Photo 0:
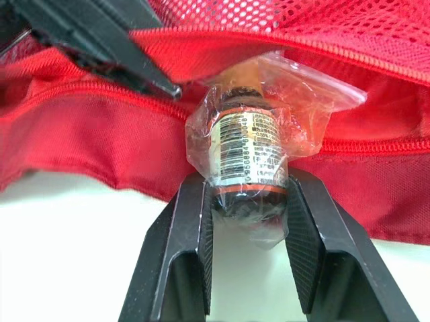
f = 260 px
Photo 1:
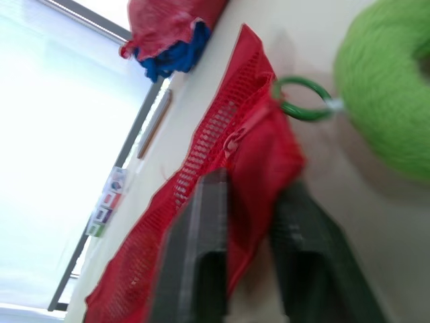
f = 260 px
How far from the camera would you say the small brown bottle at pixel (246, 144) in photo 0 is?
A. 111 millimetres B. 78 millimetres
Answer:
B
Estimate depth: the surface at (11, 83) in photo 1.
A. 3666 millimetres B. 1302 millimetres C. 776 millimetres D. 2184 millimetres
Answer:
C
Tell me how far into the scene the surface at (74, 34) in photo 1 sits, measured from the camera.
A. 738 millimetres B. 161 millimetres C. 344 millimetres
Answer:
A
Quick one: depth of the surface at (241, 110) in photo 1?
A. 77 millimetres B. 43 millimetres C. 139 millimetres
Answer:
C
